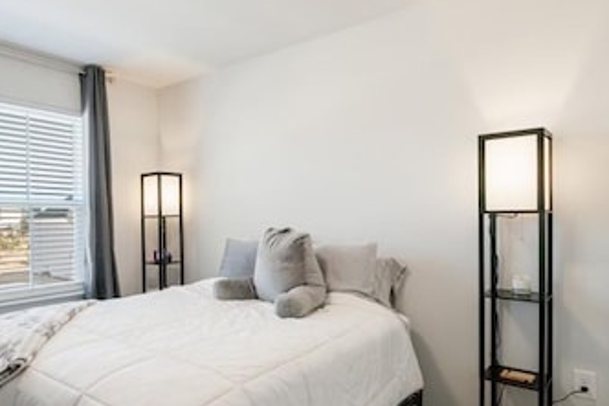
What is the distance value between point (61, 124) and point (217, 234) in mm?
1555

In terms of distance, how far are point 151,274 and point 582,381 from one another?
311 cm

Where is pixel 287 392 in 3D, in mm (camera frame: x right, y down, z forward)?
(-73, 639, 1537)

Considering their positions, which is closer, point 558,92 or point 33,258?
point 558,92

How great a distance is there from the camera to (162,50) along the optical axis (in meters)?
3.28

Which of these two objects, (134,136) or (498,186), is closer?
(498,186)

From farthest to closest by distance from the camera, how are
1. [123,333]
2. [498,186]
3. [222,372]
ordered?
1. [498,186]
2. [123,333]
3. [222,372]

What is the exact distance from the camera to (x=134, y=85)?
12.9ft

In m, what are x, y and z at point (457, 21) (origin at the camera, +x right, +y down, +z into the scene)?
(0.81, -1.01, 2.80)

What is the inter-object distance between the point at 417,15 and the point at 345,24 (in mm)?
441

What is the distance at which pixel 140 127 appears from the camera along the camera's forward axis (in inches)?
157

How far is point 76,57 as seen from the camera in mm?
3292

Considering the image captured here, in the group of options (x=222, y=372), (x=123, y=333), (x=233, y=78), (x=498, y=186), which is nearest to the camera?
(x=222, y=372)

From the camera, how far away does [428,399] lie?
282cm

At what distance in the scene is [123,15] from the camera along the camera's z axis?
266 centimetres

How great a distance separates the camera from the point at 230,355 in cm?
164

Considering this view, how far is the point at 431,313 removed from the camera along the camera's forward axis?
2824 millimetres

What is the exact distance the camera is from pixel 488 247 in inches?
104

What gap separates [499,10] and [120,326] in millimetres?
2533

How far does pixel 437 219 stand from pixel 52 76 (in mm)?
2940

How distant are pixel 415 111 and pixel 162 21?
166cm

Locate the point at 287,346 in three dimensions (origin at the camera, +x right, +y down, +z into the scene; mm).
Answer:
(-86, 565, 1800)

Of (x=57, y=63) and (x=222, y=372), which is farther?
(x=57, y=63)
